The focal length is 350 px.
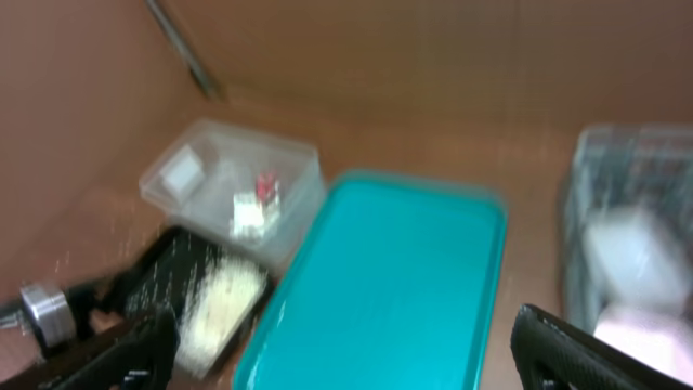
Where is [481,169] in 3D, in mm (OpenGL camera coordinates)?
(241, 42, -613)

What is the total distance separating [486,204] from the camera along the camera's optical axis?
0.556 metres

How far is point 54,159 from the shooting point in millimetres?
827

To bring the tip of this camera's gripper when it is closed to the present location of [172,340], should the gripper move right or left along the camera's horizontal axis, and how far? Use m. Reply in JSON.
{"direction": "left", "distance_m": 0.046}

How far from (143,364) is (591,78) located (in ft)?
2.098

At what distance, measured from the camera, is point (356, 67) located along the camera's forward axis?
69.7cm

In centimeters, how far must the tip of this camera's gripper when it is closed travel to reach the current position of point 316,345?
43.7

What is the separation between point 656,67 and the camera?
1.552ft

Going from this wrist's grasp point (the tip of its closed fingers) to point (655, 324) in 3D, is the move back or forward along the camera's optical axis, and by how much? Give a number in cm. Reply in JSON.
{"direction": "forward", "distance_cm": 23.9}

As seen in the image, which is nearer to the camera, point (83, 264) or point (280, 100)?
point (83, 264)

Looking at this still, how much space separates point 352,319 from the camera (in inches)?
19.78

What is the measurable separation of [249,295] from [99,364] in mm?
531

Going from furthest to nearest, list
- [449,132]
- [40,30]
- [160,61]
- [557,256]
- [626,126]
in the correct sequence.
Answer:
[160,61], [40,30], [449,132], [626,126], [557,256]

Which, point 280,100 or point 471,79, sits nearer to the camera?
point 471,79

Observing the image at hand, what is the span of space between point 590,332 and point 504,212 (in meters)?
0.210

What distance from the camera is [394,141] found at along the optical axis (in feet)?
2.337

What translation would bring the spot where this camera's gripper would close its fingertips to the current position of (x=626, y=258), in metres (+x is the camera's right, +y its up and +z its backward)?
(0.300, -0.034, -0.273)

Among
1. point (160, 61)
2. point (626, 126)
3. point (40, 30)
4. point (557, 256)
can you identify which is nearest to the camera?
point (557, 256)

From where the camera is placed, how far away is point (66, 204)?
2.840 feet

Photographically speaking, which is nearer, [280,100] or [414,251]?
[414,251]

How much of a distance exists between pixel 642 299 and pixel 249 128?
794mm

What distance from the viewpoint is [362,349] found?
474mm

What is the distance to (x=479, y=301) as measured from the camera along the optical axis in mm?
474

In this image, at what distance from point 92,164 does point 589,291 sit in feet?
3.511

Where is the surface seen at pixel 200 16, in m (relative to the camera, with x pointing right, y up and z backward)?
(-0.328, 0.406, -0.801)

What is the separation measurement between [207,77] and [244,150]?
43.9cm

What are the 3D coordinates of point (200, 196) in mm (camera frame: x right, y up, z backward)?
(-303, -7, -744)
